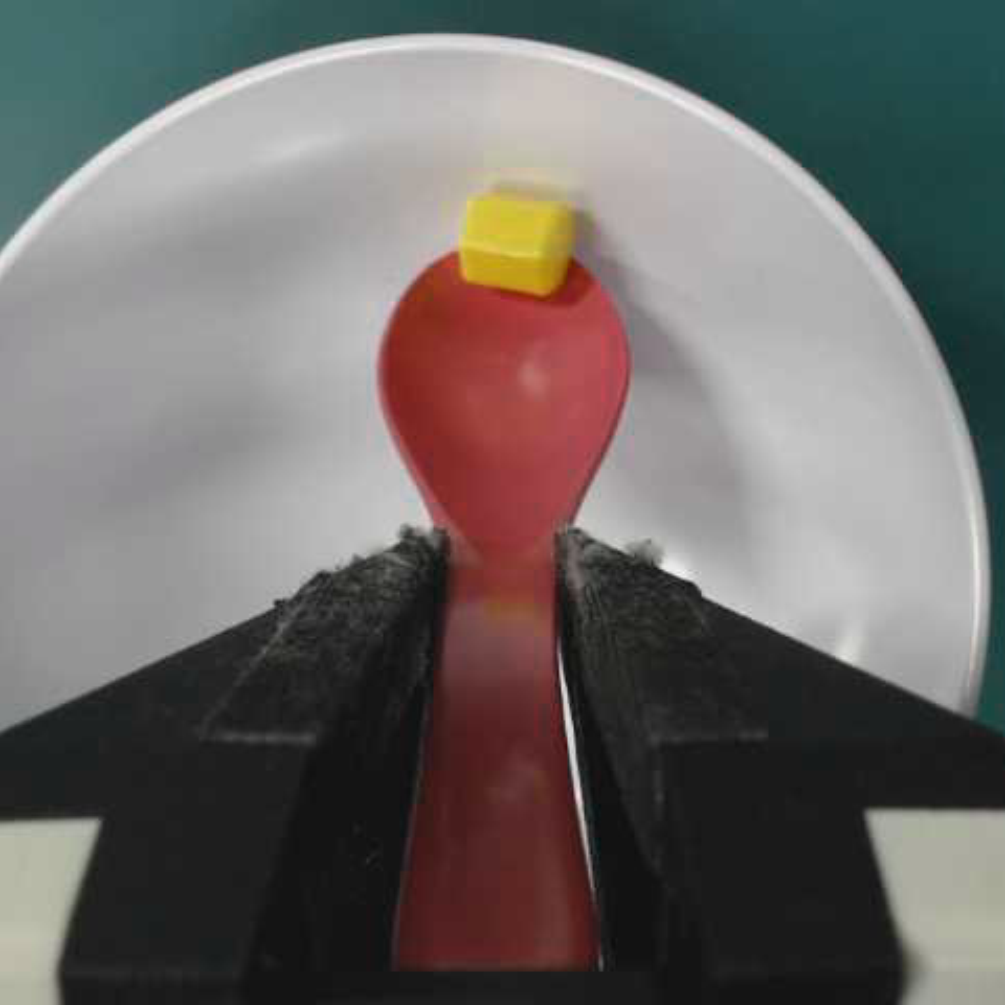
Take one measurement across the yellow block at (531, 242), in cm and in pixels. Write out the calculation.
Physical span: about 1.7 cm
Edges: (462, 230), (573, 250)
Span in pixels = sqrt((573 - 462)^2 + (250 - 230)^2) = 113 px
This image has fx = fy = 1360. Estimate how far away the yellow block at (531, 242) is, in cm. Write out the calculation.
Distance from the camera = focal length * physical span / span in pixels = 1360 * 1.7 / 113 = 20.5 cm
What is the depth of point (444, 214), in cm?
22.4
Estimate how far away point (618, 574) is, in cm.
13.3
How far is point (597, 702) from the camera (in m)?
0.129
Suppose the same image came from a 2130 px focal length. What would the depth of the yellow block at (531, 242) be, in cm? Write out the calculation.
Distance from the camera = focal length * physical span / span in pixels = 2130 * 1.7 / 113 = 32.0 cm
